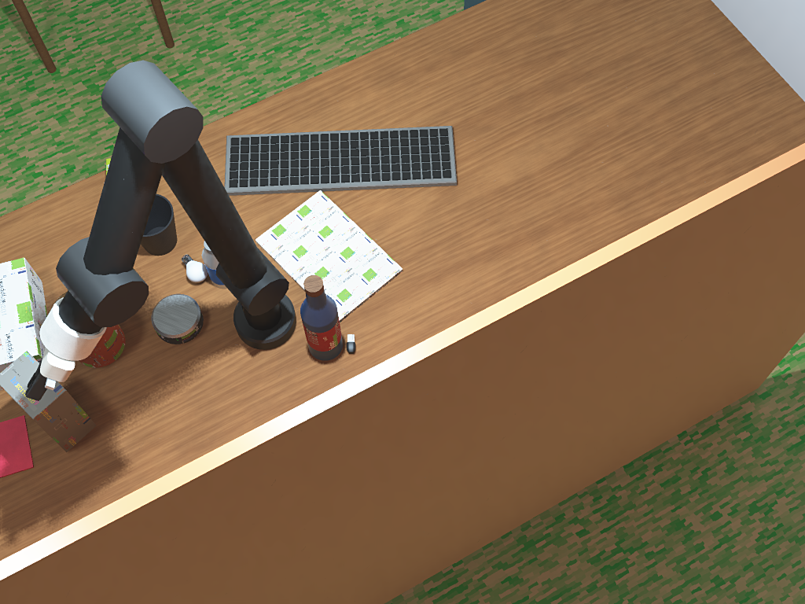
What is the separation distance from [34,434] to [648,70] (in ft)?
4.39

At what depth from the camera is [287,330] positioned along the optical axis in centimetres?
171.8

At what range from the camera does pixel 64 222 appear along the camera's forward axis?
6.095 feet

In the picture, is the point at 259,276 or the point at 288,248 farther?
the point at 288,248

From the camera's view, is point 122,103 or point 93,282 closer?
point 122,103

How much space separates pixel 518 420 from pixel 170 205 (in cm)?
71.1

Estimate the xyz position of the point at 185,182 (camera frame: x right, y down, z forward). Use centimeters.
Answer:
(-27.1, -15.0, 125.4)

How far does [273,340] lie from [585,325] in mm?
556

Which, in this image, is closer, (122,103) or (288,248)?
(122,103)

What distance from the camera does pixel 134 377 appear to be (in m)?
1.72

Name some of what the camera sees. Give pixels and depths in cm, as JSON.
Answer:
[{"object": "keyboard", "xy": [340, 160], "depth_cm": 189.3}, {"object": "book", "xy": [329, 253], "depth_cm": 181.0}]

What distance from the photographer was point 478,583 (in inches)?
97.00

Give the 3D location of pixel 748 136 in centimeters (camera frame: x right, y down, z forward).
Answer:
(66.3, -31.7, 192.3)

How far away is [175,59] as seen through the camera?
3204 millimetres

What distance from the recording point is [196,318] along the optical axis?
1.73 metres

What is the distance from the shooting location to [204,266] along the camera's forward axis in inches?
70.07

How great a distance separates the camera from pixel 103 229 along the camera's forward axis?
1.22m

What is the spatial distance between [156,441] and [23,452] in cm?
21.8
